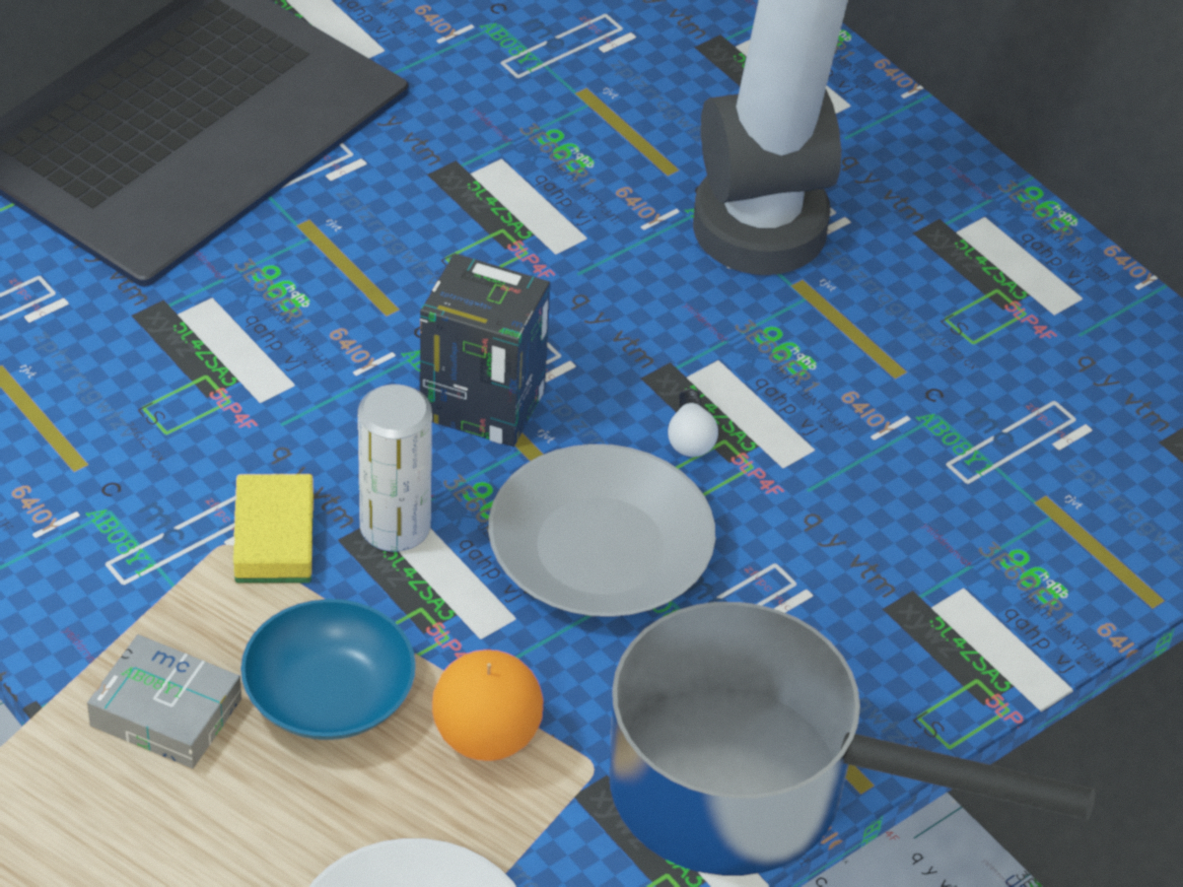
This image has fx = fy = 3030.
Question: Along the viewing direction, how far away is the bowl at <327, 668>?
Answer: I'd say 2.2 m.

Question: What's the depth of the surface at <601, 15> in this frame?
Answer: I'd say 2.7 m.

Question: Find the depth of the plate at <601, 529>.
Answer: It's roughly 2.3 m from the lens.

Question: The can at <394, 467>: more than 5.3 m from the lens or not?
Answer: No.

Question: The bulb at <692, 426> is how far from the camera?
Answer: Estimated at 2.3 m.

